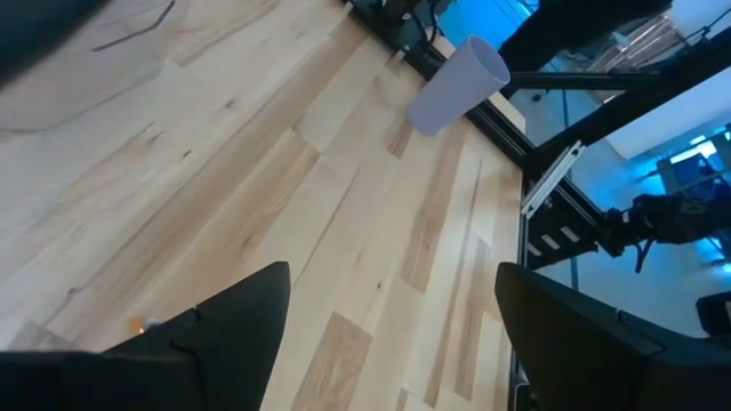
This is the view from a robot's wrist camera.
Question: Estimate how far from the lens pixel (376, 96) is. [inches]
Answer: 20.4

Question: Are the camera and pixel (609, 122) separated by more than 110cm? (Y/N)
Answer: N

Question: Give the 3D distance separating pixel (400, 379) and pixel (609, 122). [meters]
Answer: 0.512

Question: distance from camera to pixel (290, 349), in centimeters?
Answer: 29.4

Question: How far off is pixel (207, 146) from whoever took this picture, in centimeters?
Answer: 33.1

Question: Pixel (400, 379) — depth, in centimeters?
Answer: 33.9

